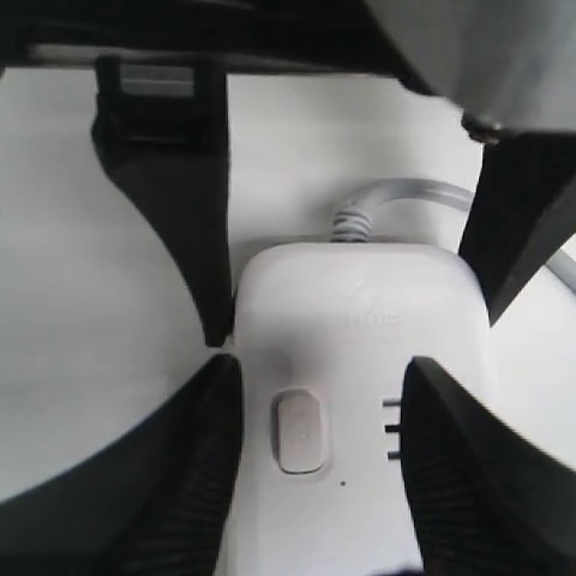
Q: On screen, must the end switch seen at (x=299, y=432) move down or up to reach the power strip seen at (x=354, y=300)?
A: Up.
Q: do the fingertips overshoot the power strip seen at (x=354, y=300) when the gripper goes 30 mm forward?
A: No.
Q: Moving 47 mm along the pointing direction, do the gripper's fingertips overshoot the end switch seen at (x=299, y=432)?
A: Yes.
